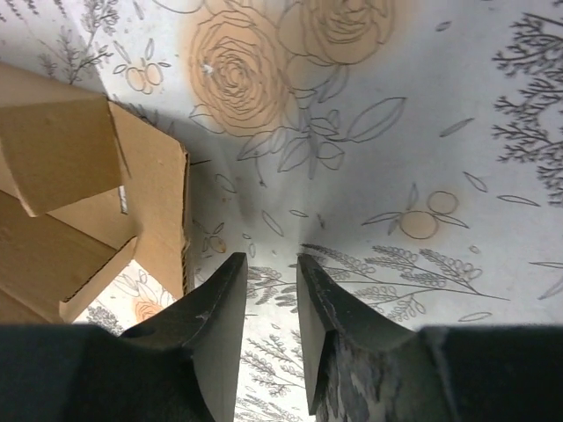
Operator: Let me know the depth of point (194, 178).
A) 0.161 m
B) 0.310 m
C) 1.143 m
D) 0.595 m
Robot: A
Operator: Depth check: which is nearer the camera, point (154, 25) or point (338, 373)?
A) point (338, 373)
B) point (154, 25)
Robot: A
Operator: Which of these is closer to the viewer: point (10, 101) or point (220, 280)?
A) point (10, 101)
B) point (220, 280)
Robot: B
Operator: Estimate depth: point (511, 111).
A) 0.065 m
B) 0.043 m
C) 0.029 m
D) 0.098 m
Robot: D
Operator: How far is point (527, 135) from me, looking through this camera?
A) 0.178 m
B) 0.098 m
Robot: B
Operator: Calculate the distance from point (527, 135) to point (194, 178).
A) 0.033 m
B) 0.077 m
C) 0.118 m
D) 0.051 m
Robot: C
